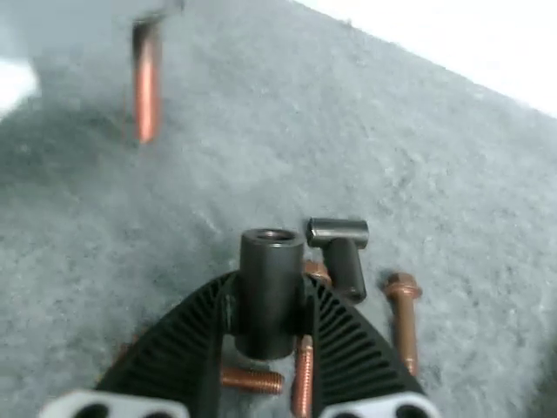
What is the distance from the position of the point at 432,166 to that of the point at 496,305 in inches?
4.52

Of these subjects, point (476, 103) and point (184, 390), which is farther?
point (476, 103)

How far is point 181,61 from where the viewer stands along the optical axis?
0.343 meters

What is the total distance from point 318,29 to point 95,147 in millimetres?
270

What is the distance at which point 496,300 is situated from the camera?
233 millimetres

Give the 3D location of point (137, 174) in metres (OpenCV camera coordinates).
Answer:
(-0.097, -0.022, 0.252)

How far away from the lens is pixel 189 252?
222 millimetres

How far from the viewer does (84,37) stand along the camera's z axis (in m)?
0.346

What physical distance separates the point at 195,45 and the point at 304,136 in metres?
0.148

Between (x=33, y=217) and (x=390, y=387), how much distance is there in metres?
0.216

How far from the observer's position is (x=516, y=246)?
0.859ft

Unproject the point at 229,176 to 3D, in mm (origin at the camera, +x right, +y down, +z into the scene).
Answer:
(-40, -22, 264)

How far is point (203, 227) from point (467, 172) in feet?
0.674

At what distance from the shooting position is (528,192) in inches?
11.81

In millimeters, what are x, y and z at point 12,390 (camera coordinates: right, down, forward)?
(-117, 77, 165)

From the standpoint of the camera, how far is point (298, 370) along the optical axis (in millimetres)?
187

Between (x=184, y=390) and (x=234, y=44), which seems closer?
(x=184, y=390)

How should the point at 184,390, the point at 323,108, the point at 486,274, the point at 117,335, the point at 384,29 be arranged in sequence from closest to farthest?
the point at 184,390, the point at 117,335, the point at 486,274, the point at 323,108, the point at 384,29

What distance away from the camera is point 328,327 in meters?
0.102

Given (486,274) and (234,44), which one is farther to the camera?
(234,44)

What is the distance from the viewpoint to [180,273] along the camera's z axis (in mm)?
212

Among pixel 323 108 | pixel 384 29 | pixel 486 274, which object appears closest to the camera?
pixel 486 274

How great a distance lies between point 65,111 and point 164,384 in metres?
0.263
